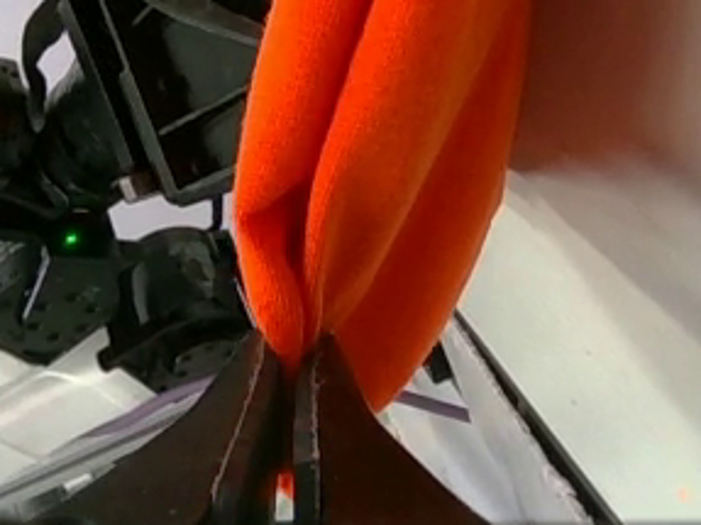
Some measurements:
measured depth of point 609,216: 184 mm
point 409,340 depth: 165 mm
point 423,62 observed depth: 118 mm
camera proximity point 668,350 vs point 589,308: Point 668,350
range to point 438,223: 159 mm
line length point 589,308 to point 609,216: 41 mm
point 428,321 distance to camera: 167 mm
